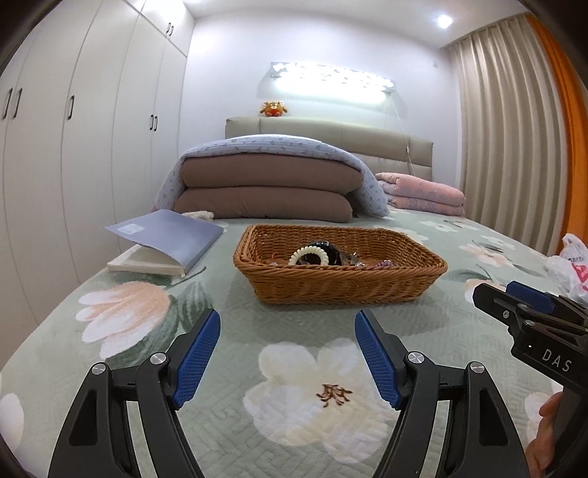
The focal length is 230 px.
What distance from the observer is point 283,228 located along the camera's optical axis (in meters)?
0.400

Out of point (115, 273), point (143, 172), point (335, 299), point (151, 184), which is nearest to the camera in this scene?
point (335, 299)

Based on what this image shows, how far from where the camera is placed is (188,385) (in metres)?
0.068

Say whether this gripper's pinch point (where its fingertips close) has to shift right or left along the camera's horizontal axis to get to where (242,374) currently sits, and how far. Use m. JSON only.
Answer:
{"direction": "left", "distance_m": 0.040}

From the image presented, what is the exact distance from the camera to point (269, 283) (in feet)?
0.818

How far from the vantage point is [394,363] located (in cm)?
7.1

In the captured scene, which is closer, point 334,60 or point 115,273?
point 115,273

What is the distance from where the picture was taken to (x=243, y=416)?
5.27 inches

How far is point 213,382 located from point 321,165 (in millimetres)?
713

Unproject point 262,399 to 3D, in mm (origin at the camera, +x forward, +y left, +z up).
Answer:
(151, 21, -116)

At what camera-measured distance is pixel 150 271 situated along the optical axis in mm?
333

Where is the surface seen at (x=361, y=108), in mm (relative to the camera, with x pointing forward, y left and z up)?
(1722, -665, 1321)

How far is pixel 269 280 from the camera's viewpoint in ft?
0.791

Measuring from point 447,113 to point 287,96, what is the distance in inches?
67.50

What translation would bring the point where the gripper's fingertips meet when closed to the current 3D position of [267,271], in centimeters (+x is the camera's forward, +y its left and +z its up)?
(10.0, 2.2, 1.5)

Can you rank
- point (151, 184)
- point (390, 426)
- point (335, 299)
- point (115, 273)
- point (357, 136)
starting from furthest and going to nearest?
1. point (357, 136)
2. point (151, 184)
3. point (115, 273)
4. point (335, 299)
5. point (390, 426)

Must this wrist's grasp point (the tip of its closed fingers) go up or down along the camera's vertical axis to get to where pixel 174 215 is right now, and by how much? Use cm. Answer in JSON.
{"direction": "up", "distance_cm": 12.7}

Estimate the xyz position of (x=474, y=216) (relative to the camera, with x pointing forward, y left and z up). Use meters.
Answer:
(1.646, -1.808, 0.344)

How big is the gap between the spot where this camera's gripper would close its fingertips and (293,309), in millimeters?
146

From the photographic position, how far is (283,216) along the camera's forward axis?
743 mm

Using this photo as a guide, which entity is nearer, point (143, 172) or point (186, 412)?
point (186, 412)

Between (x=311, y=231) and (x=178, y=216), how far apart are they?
0.351 m

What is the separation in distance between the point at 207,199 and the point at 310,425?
699 millimetres

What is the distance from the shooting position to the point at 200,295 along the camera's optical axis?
288 millimetres

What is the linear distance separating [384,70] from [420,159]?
97.2 cm

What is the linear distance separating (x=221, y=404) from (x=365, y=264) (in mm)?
321
